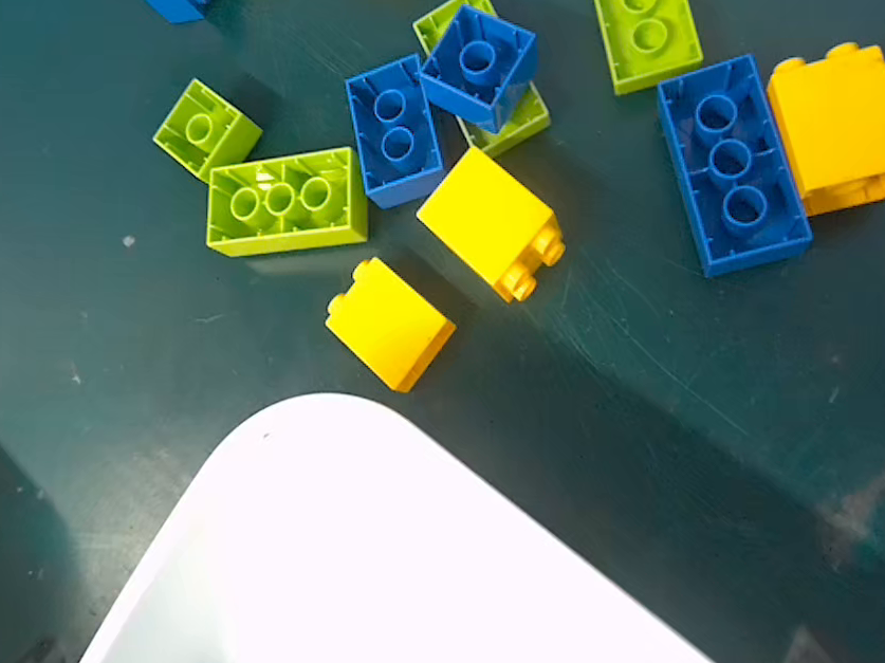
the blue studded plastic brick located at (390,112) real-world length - 2 in
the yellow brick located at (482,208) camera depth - 10 in
